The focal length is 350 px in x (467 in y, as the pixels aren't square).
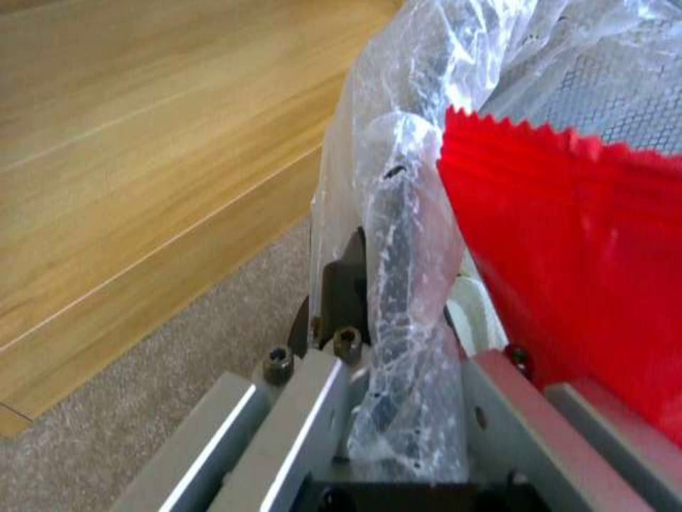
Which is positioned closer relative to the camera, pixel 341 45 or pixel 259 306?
pixel 259 306

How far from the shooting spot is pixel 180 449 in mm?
68

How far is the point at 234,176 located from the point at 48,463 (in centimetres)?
21.2

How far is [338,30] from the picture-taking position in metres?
0.43

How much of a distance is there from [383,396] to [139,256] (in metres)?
0.22

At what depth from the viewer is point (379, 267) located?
0.09 m

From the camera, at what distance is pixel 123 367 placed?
11.60 inches

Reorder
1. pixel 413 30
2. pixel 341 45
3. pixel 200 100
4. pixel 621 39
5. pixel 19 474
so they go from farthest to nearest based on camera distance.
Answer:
1. pixel 341 45
2. pixel 200 100
3. pixel 19 474
4. pixel 621 39
5. pixel 413 30

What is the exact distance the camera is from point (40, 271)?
227 mm

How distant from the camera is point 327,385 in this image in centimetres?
8.0

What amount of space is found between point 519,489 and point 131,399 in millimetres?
305

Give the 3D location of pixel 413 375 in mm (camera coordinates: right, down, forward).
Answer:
(19, 22, 88)

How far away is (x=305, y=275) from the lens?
1.190 ft

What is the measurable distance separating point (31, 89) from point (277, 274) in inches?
9.23

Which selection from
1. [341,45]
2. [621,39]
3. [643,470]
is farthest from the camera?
[341,45]

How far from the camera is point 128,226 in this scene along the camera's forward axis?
25.4cm

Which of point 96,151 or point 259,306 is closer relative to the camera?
point 96,151

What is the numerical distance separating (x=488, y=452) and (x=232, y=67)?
35.5 centimetres

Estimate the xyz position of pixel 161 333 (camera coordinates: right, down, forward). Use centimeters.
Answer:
(-15.7, 5.2, 31.1)

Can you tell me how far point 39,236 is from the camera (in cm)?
23.7

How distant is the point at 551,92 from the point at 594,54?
0.02 meters

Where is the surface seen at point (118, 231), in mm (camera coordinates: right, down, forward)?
(-158, -13, 251)
